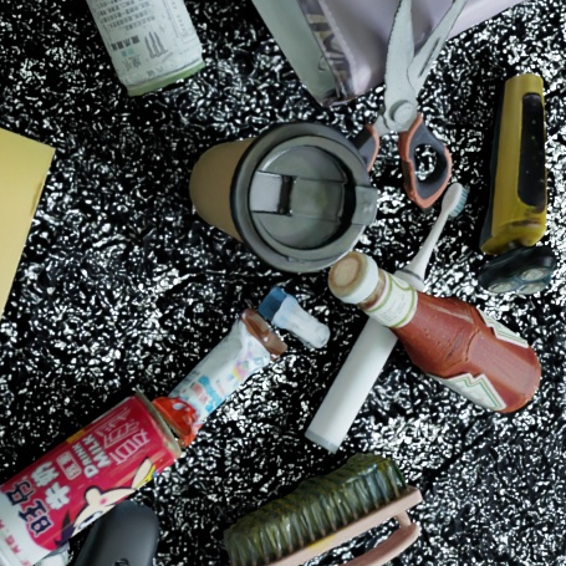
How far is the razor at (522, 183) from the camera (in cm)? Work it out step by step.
Edge pixels: (525, 73), (518, 293)
Real size parallel to the image plane ≈ 16.7 cm
Size in the image = √((525 - 518)² + (293 - 73)²) = 220 px
Focal length ≈ 1140 px
Distance from the camera = focal length · real size / size in the image = 1140 · 16.7 / 220 = 86.5 cm
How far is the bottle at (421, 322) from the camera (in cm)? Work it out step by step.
Edge pixels: (329, 268), (535, 393)
Real size parallel to the image plane ≈ 17.2 cm
Size in the image = √((535 - 329)² + (393 - 268)²) = 241 px
Distance from the camera = focal length · real size / size in the image = 1140 · 17.2 / 241 = 81.4 cm
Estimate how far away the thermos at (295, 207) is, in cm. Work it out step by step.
Edge pixels: (190, 197), (379, 197)
Real size parallel to the image plane ≈ 12.2 cm
Size in the image = 379 - 190 = 189 px
Distance from the camera = focal length · real size / size in the image = 1140 · 12.2 / 189 = 73.6 cm
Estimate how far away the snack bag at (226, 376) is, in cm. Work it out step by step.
Edge pixels: (166, 425), (270, 324)
Real size parallel to the image plane ≈ 10.1 cm
Size in the image = √((270 - 166)² + (425 - 324)²) = 145 px
Distance from the camera = focal length · real size / size in the image = 1140 · 10.1 / 145 = 79.4 cm
